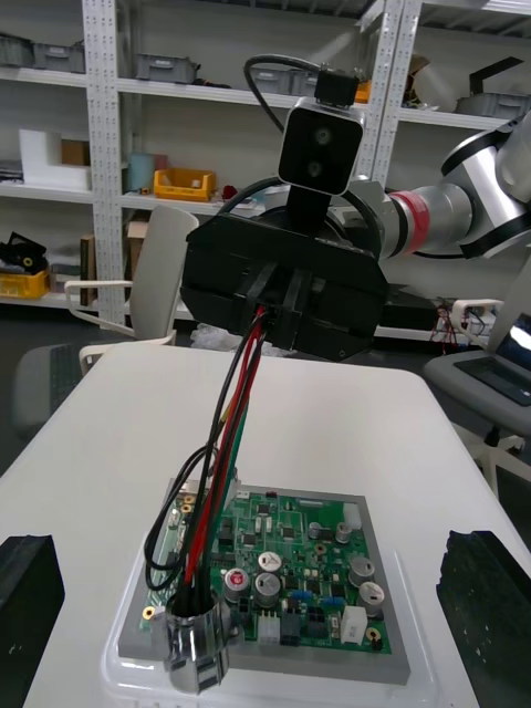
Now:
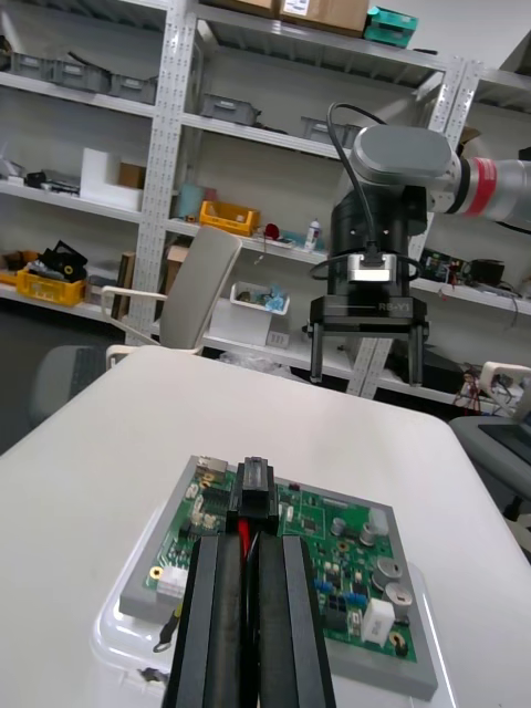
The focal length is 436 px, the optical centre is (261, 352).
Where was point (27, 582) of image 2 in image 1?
hidden
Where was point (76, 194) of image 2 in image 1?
[21, 180]
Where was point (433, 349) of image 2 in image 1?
[406, 288]
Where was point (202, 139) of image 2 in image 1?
[143, 103]
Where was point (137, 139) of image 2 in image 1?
[74, 112]
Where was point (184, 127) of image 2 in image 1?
[121, 94]
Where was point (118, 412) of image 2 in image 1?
[99, 422]
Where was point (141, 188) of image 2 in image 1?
[87, 165]
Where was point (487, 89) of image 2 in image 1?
[431, 11]
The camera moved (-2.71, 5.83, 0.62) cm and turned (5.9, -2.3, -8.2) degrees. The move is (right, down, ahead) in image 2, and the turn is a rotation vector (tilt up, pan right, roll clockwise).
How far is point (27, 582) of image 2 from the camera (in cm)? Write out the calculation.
Match in image 1: hidden, so can't triangulate
Depth ≈ 42.1 cm
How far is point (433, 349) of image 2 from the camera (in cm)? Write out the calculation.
Match in image 1: (406, 288)
Lens distortion: small
With the camera's turn undone = (406, 288) rotated by (-5.9, 2.3, 8.2) degrees = (429, 355)
Shift in y = 355 - 349 = 6 px, too small to triangulate
Depth ≈ 315.5 cm
